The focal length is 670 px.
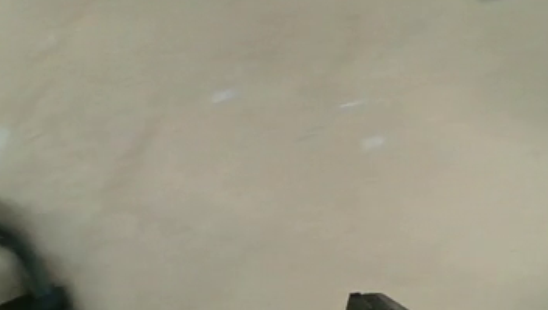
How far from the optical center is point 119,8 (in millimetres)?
216

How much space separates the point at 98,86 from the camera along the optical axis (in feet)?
0.73

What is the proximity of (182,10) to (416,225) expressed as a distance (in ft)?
0.49

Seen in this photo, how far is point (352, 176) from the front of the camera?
282 millimetres

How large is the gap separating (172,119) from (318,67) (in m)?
0.06

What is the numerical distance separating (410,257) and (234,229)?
9.3 cm

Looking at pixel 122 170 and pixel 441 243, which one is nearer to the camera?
pixel 122 170

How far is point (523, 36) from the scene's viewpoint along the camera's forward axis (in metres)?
0.29

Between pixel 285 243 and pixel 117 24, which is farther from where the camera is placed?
pixel 285 243

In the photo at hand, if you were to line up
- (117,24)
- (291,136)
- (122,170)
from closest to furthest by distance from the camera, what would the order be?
(117,24) → (122,170) → (291,136)

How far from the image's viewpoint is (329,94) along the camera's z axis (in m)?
0.26

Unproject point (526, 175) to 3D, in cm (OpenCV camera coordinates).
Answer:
(11.7, 1.0, 32.4)

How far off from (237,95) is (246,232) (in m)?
0.06

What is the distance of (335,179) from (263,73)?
0.192 ft

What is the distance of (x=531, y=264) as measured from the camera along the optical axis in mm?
352

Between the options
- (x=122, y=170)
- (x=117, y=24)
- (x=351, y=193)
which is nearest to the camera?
(x=117, y=24)

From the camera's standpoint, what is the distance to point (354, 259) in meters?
0.30

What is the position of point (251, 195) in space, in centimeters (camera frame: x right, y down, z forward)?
(-0.9, 1.6, 26.6)

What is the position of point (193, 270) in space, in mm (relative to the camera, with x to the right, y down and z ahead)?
(-33, 47, 268)

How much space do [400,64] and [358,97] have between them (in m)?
0.02

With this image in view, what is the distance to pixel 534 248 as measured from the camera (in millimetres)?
348

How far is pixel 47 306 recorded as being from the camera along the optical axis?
0.23 m
